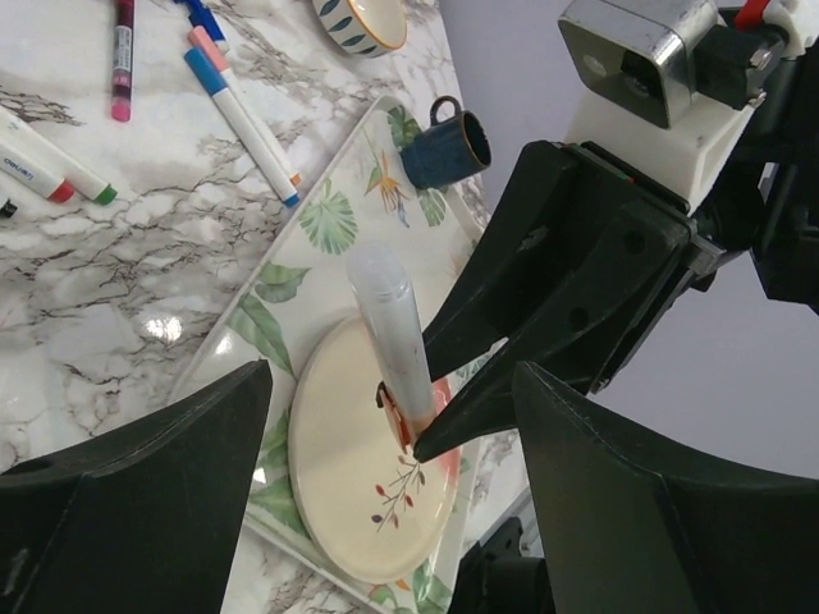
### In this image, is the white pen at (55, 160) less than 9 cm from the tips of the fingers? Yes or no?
no

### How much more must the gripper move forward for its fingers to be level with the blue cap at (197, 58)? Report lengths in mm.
Around 268 mm to go.

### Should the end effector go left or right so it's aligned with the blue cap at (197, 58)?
Easy: left.

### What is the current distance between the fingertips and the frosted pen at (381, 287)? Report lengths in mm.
About 27 mm from the frosted pen at (381, 287).

